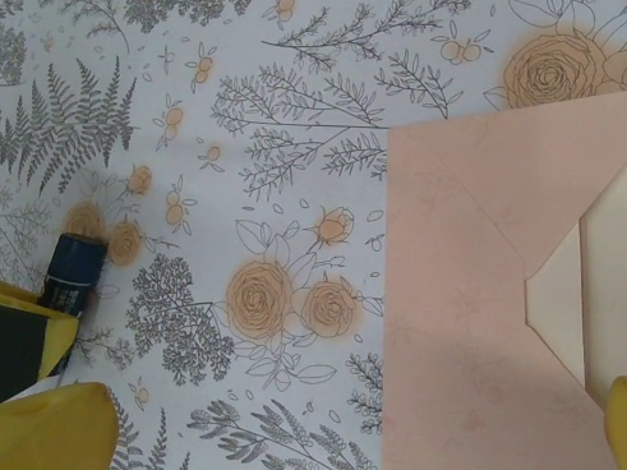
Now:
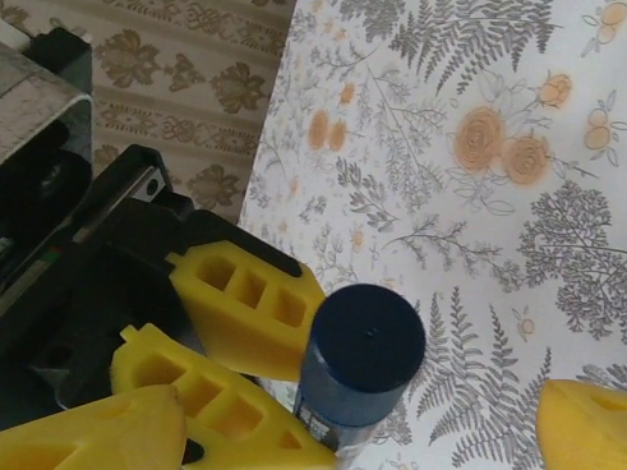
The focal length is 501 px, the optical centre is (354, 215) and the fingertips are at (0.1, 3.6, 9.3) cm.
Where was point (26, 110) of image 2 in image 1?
out of view
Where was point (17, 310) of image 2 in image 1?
out of view
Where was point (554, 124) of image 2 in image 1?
[142, 208]
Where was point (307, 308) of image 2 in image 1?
out of view
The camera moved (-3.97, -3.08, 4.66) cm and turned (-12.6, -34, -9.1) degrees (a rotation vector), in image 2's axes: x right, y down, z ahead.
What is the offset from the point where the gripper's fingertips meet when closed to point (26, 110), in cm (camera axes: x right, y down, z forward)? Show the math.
Match in image 1: out of view, so can't triangulate
Estimated depth ≈ 8.9 cm
Right of the camera = (x - centre x) · depth / focal length = (26 - 354) · 8.9 / 501 = -5.8 cm
Down from the camera = (y - centre y) · depth / focal length = (110 - 215) · 8.9 / 501 = -1.9 cm
From the fingertips = (right, down, depth) - fingertips = (-5.8, -1.9, 8.9) - (0.1, 3.6, 9.3) = (-5.9, -5.5, -0.4) cm
Between the fingers? no
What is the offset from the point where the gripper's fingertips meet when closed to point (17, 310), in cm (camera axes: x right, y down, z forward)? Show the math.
Match in image 1: out of view, so can't triangulate
Estimated depth ≈ 12.6 cm
Right of the camera = (x - centre x) · depth / focal length = (17 - 354) · 12.6 / 501 = -8.5 cm
Down from the camera = (y - centre y) · depth / focal length = (310 - 215) · 12.6 / 501 = 2.4 cm
From the fingertips = (right, down, depth) - fingertips = (-8.5, 2.4, 12.6) - (0.1, 3.6, 9.3) = (-8.6, -1.2, 3.3) cm
Between the fingers? no
